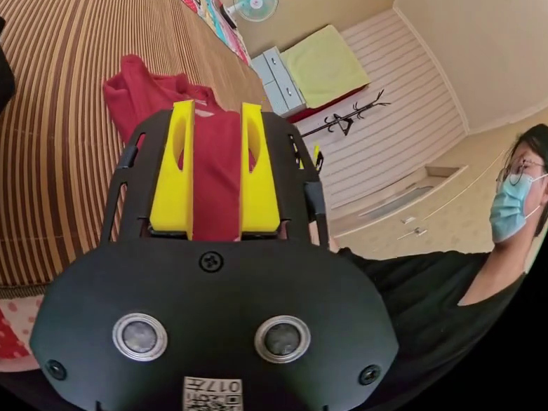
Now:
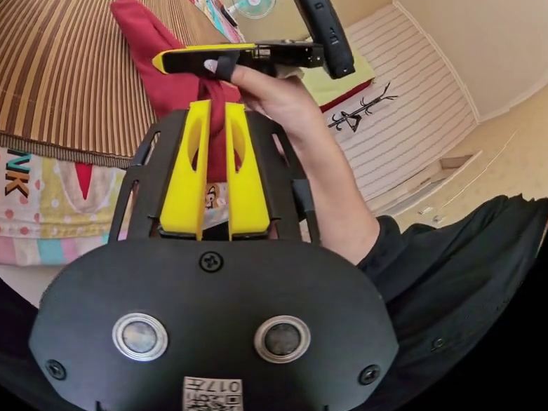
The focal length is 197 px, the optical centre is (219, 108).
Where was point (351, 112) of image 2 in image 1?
[343, 115]
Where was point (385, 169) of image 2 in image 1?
[373, 172]
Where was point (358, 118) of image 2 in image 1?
[350, 121]
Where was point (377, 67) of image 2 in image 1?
[371, 72]
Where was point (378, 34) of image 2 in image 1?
[374, 39]
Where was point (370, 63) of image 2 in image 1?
[365, 67]
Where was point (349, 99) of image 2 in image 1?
[342, 102]
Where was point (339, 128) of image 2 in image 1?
[331, 130]
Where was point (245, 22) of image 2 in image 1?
[245, 24]
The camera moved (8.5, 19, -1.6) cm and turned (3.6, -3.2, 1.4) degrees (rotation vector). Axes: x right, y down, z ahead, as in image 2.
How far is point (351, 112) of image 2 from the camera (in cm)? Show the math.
In image 1: (343, 115)
Lens distortion: too large to triangulate
Estimated depth: about 288.3 cm
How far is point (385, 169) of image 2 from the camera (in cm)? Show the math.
In image 1: (373, 172)
Lens distortion: too large to triangulate
Estimated depth: about 244.4 cm
